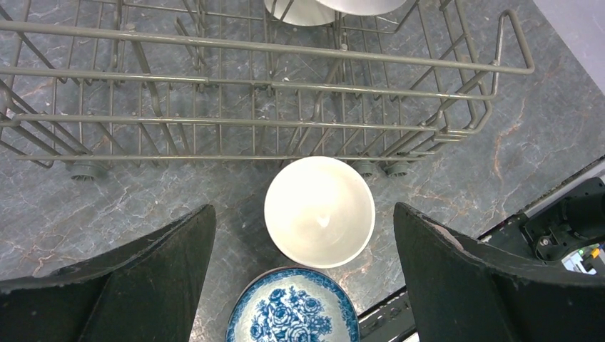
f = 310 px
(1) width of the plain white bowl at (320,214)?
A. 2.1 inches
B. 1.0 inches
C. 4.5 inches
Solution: C
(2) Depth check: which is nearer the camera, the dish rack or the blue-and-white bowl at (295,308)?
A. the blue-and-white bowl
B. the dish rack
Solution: A
